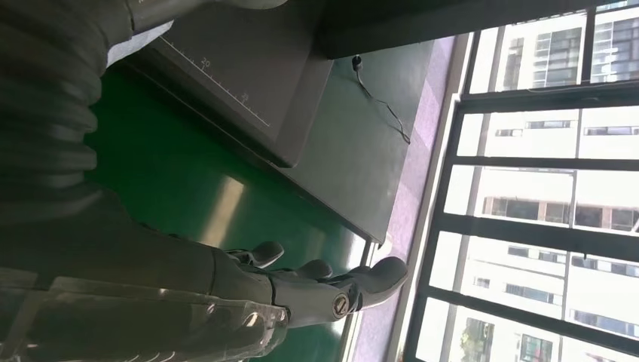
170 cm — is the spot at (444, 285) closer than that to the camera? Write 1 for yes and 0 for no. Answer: 0
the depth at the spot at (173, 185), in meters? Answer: Its depth is about 0.339 m.
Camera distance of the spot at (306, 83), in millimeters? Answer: Around 385 mm.
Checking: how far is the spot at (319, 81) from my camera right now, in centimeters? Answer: Somewhere near 40.6 cm.
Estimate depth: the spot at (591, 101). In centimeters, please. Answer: 280.0 cm or so.
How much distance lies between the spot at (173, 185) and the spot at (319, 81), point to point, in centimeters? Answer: Looks like 21.2 cm.
